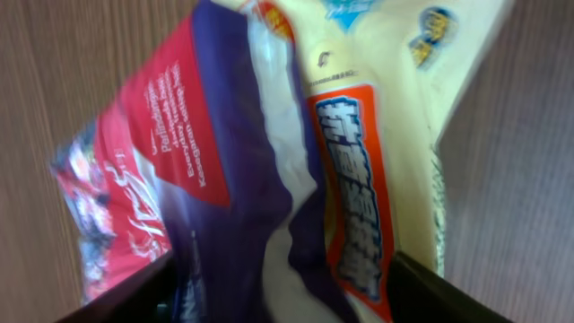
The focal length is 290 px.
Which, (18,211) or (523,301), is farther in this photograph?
(18,211)

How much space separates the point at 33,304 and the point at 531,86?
459mm

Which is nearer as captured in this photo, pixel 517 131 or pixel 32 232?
pixel 517 131

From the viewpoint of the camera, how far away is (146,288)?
0.230 feet

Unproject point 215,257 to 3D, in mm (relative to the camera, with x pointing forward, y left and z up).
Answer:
(92, 22, -31)

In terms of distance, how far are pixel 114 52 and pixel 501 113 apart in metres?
0.233

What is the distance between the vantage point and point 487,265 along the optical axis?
149 millimetres

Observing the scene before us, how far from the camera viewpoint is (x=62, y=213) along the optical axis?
0.258m

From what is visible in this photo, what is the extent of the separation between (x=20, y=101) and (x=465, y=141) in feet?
1.087

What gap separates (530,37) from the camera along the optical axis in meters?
0.123

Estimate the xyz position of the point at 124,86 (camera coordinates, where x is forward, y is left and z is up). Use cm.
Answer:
(20.2, 11.2, 5.2)

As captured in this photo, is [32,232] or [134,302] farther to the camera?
[32,232]

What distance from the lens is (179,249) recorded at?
92mm

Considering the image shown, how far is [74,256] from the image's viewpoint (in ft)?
0.871

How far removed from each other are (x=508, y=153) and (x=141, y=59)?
217 millimetres

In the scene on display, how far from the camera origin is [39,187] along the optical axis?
0.261 meters

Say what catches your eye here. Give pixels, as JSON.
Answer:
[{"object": "red-and-purple snack packet", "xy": [180, 117]}, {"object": "yellow packet", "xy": [395, 82]}]

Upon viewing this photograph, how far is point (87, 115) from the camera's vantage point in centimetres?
22.0
